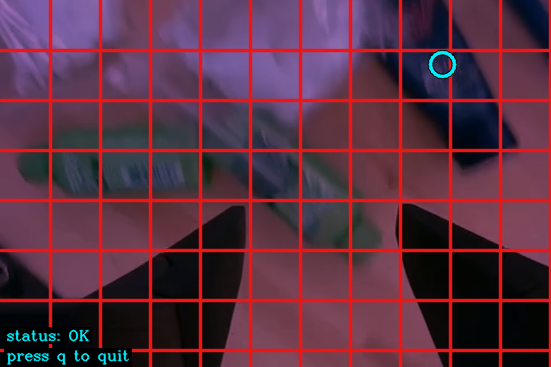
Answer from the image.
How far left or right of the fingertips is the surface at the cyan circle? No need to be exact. 58 mm right
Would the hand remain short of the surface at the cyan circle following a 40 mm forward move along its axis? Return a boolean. True
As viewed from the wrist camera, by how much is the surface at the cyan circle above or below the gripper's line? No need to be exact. 40 mm up
